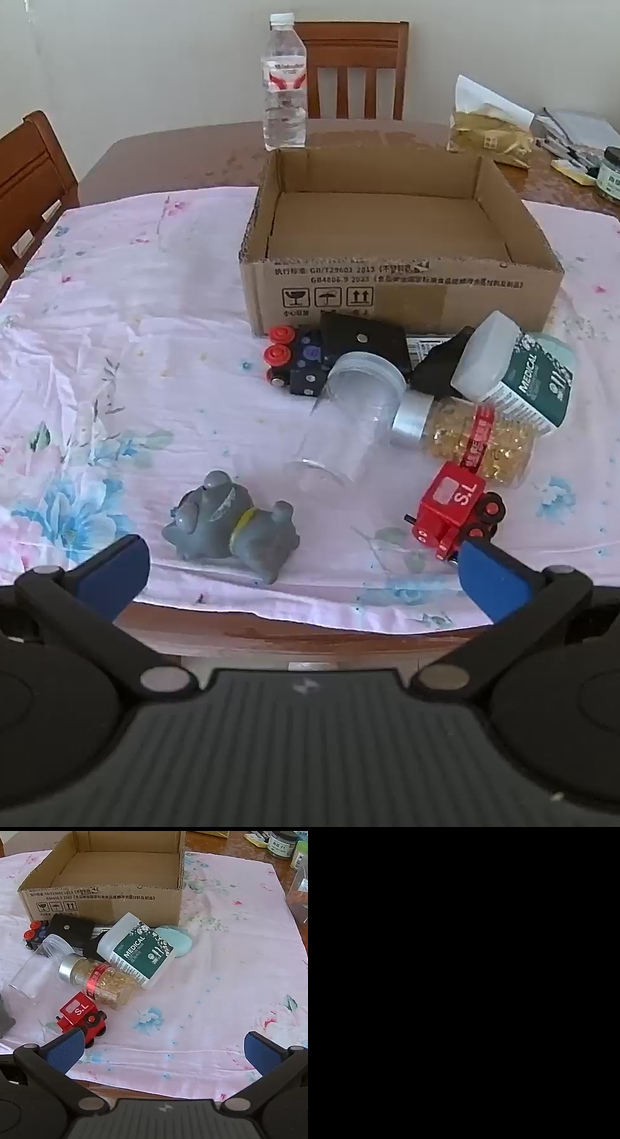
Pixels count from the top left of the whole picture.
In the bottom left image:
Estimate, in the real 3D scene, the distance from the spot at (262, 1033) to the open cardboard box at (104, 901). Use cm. 27.6 cm
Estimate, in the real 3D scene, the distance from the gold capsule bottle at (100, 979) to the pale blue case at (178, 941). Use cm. 12.5 cm
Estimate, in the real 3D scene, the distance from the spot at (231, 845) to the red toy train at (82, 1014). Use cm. 57.2 cm
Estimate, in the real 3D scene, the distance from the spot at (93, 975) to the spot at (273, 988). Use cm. 23.9 cm
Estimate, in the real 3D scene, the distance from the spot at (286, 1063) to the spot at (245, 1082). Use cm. 20.4 cm
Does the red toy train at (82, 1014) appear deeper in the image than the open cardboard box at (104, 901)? no
